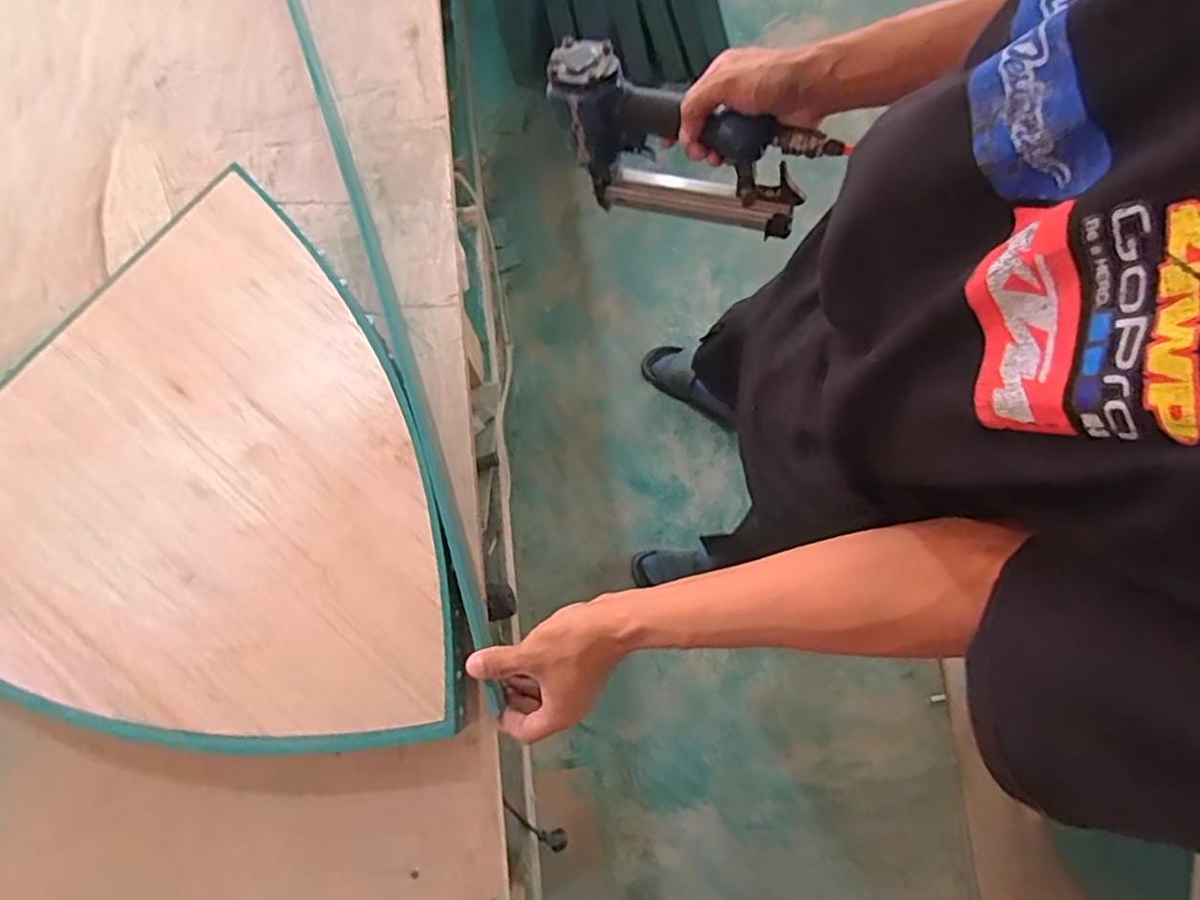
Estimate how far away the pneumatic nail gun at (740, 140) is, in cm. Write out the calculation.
Edges: (546, 93), (803, 203)
Actual size ~ 26.1 cm
Size in pixels = sqrt((803 - 546)**2 + (203 - 93)**2) = 280 px
Focal length ~ 670 px
Depth = focal length * actual size / size in pixels = 670 * 26.1 / 280 = 62.5 cm
